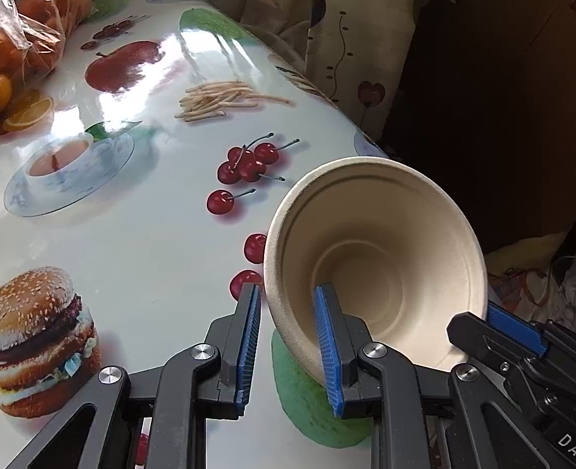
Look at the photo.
What's the depth of the spot at column 266, row 306 in this frame?
Options: 17 centimeters | 27 centimeters | 11 centimeters
17 centimeters
distance the spot at column 118, row 260 and the spot at column 186, row 352
Options: 22 centimeters | 11 centimeters
11 centimeters
What is the distance between the camera and the spot at column 195, row 260?
Options: 65 centimeters | 17 centimeters | 125 centimeters | 34 centimeters
17 centimeters
Along the viewing direction, how far away is the spot at column 118, row 260?
Options: 16 centimeters | 8 centimeters
16 centimeters
